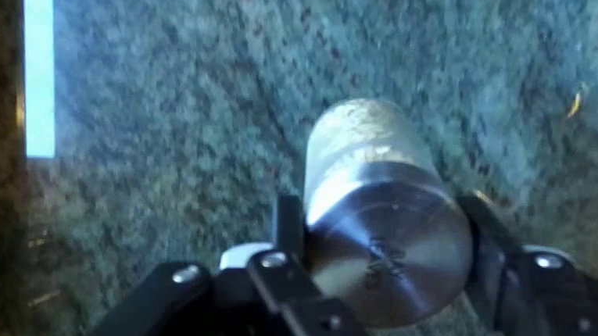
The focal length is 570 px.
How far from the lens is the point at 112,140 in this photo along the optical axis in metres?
0.306

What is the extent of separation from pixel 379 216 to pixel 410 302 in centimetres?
2.6

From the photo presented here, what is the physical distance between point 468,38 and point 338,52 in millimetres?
64

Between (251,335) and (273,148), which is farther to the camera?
(273,148)

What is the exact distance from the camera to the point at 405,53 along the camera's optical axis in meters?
0.292

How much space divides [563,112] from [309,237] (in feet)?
0.613

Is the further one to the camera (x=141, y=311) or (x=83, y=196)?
(x=83, y=196)

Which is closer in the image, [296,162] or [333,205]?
[333,205]

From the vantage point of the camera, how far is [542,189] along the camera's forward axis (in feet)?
0.936

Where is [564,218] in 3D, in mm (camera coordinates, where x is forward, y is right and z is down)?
(284, 128, 24)

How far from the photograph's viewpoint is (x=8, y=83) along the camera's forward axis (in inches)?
12.28

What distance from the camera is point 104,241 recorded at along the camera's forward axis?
12.07 inches

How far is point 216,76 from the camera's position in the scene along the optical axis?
0.988 feet

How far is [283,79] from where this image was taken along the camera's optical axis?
0.298 meters

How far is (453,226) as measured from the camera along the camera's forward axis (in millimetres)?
148

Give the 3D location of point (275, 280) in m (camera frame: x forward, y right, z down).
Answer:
(0.117, -0.005, 0.023)

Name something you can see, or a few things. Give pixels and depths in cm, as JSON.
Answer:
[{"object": "spice bottle", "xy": [381, 200], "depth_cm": 14.9}, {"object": "speckled counter", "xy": [195, 59], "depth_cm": 30.2}]

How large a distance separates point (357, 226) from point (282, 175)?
0.149m
